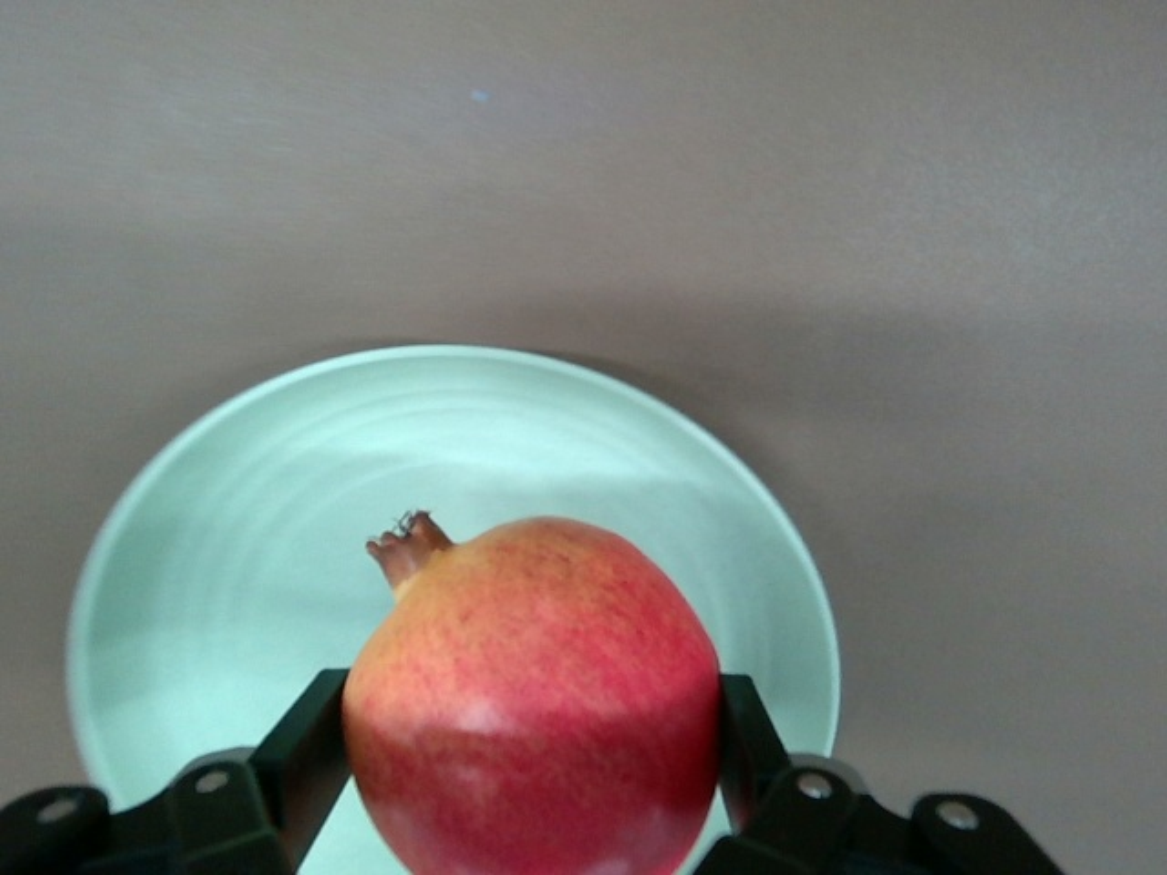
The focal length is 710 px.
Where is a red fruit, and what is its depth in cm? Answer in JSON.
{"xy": [533, 691], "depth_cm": 12.3}
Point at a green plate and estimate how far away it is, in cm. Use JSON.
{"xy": [232, 584], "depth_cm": 21.6}
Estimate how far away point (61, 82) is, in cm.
18.9
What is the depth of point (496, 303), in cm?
20.7
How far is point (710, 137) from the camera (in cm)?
19.8
